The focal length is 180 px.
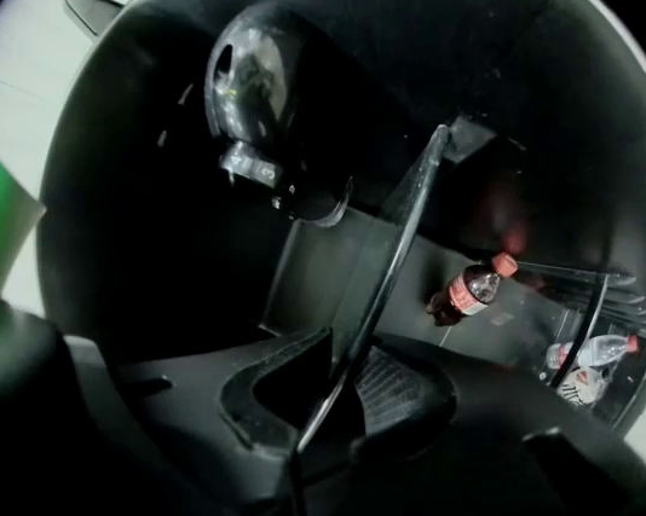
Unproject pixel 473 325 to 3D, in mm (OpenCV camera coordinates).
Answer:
(284, 137, 273)

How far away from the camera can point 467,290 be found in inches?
7.76

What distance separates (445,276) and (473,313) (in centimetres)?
9.9

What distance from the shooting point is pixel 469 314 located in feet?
0.68

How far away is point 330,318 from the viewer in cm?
33.5

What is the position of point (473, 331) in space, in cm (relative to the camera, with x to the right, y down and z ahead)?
(28.6, 15.1, 27.4)

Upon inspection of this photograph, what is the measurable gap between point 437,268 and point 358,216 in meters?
0.17

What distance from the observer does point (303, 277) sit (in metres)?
0.34

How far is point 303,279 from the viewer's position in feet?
1.11

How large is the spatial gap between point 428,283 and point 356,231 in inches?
6.46

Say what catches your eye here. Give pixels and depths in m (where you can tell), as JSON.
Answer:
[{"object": "thin glass shelf", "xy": [386, 283]}, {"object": "cola bottle", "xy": [473, 289], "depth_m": 0.192}]

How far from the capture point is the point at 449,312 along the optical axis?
9.10 inches

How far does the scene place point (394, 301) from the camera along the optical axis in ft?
1.03

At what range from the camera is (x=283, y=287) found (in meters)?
0.35

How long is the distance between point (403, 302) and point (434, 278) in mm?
73
